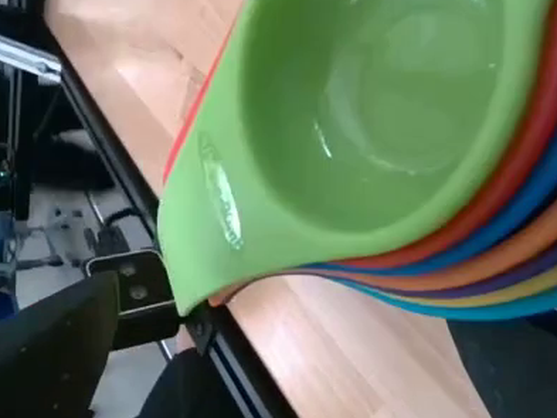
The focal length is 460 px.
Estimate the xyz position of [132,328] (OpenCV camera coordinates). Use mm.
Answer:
(-73, 59, 224)

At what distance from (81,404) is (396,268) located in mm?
63

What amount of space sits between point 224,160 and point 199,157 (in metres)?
0.010

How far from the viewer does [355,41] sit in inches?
3.26

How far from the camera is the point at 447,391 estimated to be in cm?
13.9

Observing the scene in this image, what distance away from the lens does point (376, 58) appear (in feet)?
0.266

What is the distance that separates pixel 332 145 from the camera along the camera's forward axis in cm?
8.7

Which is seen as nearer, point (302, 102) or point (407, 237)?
point (407, 237)

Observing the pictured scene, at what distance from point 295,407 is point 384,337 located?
6.4 centimetres

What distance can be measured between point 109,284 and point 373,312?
94mm

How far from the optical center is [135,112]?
30.9 cm

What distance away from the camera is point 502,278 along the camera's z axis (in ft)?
0.225

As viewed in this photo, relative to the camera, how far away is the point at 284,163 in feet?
0.285

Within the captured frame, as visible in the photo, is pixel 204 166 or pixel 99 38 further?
pixel 99 38

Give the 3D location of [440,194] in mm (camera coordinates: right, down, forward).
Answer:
(20, -2, 59)

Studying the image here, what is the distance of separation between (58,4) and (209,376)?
0.407m

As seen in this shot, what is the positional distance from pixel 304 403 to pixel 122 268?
0.386 ft

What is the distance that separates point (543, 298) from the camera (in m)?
0.071

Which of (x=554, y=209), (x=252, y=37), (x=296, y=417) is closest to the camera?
(x=554, y=209)

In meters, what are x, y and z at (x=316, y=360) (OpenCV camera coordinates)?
(0.015, 0.060, 0.184)

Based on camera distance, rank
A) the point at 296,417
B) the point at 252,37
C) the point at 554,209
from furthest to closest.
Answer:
the point at 296,417, the point at 252,37, the point at 554,209

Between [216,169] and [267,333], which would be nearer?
[216,169]

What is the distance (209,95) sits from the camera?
0.095 metres
